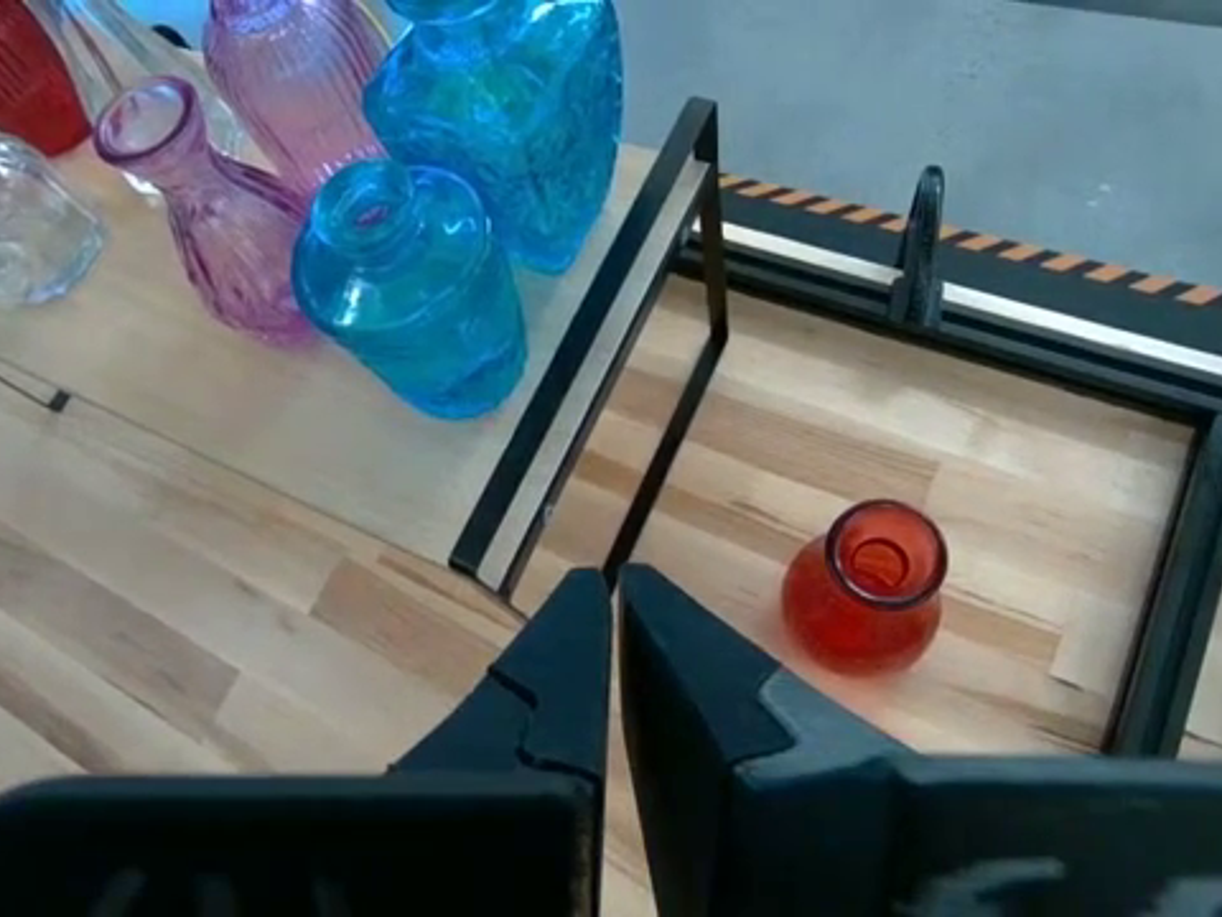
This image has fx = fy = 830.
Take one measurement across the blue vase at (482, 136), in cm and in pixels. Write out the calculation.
Actual span ≈ 8.7 cm
Opposite edges: (378, 136), (617, 136)
Span in pixels = 617 - 378 = 239 px
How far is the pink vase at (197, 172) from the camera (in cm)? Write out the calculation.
Actual span ≈ 10.9 cm
Opposite edges: (135, 84), (314, 338)
Span in pixels = √((314 - 135)² + (338 - 84)²) = 311 px
Depth = focal length × actual span / span in pixels = 830 × 10.9 / 311 = 29.1 cm
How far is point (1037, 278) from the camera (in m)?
1.304
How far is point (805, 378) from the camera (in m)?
0.452
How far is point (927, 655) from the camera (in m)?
0.387
